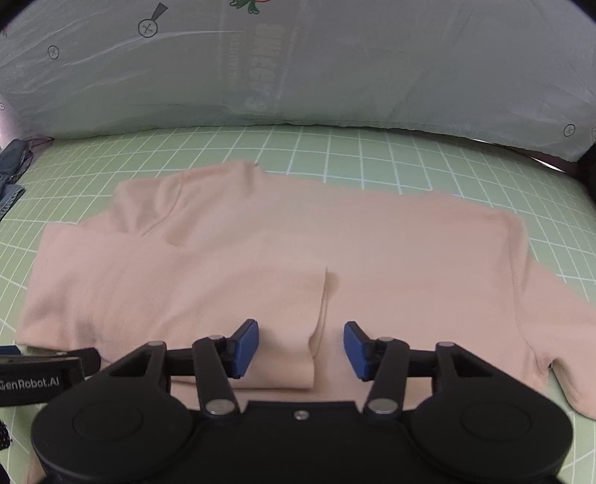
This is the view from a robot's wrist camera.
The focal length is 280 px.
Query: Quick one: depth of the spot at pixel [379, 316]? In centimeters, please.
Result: 16.9 cm
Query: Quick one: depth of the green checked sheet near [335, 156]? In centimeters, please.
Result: 35.2 cm
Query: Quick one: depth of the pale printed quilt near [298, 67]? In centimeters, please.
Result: 23.8 cm
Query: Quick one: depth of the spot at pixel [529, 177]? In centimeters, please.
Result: 36.6 cm
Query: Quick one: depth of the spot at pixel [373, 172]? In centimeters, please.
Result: 33.2 cm
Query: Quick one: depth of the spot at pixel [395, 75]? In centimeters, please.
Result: 23.8 cm
